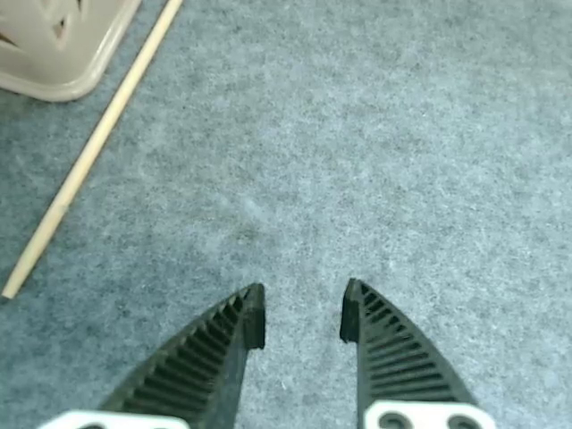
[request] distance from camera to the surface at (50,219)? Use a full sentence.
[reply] The camera is separated from the surface at (50,219) by 6.1 inches.
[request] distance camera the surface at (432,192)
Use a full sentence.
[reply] The surface at (432,192) lies at roughly 7.8 inches from the camera.
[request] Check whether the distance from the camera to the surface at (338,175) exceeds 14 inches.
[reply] no
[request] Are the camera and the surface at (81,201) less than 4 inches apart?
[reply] no
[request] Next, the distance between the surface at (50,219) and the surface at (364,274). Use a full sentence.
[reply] The estimated distance from the surface at (364,274) to the surface at (50,219) is 5.0 inches.
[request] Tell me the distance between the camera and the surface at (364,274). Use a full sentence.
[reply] In this image, the depth of the surface at (364,274) is roughly 6.9 inches.
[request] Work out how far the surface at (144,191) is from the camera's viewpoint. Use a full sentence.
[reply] From the look of it, the surface at (144,191) is 6.7 inches from the camera.
